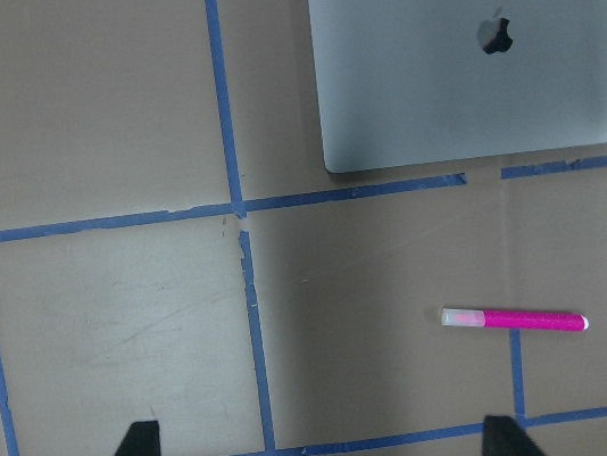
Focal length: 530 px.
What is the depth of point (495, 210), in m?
0.476
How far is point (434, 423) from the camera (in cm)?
50.2
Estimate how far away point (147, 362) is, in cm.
48.8
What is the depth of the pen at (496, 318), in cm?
48.6
